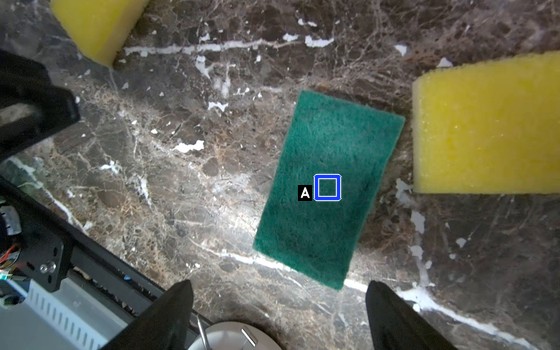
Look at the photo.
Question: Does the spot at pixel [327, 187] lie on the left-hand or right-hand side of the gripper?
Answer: right

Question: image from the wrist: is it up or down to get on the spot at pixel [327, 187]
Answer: up

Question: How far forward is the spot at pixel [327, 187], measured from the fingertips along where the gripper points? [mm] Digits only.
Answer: 58

